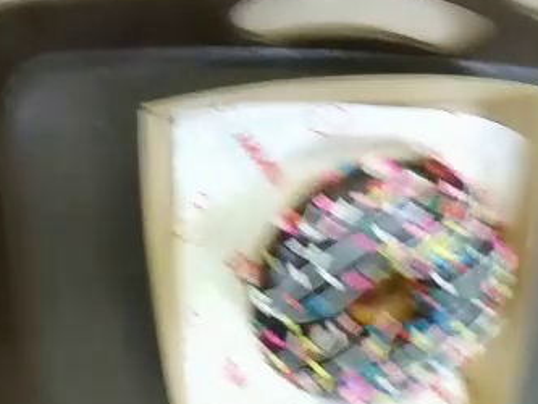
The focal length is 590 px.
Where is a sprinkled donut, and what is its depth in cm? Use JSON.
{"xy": [383, 280], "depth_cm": 18.5}
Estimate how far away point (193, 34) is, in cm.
18.1
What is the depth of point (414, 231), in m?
0.18
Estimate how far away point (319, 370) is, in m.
0.19
